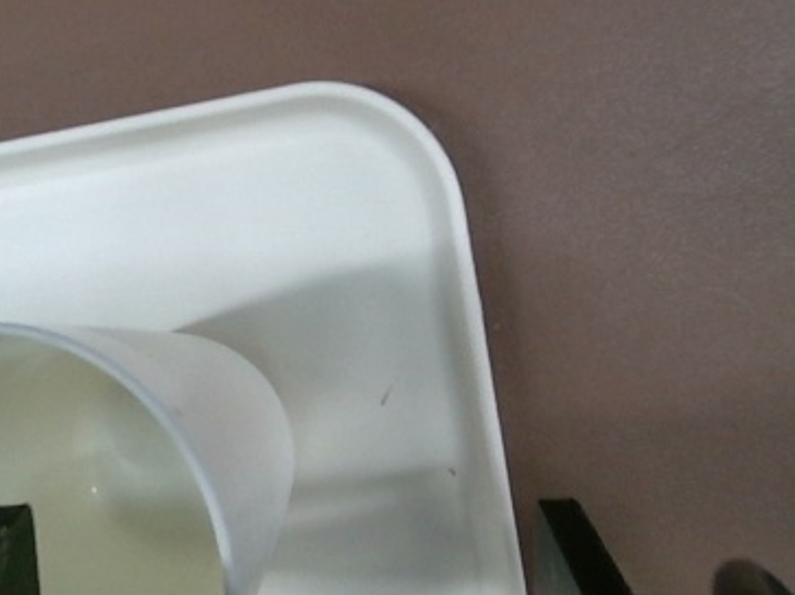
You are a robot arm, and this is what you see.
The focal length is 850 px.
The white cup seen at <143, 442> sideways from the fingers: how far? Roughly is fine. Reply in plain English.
Centering the tool tip on the white cup seen at <143, 442> calls for a sideways translation of 4 centimeters left.
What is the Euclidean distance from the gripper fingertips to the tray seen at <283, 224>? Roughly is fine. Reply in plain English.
The distance from the fingertips to the tray seen at <283, 224> is 7 centimeters.
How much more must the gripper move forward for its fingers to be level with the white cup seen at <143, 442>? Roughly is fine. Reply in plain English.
Along the tool axis, the white cup seen at <143, 442> sits beyond the tool tip by 4 centimeters.
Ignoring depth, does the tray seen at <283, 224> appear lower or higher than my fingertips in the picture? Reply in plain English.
In the picture, the tray seen at <283, 224> appears higher than the fingertips.
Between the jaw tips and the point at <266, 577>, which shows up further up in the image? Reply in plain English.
In the image, the jaw tips appear further up.
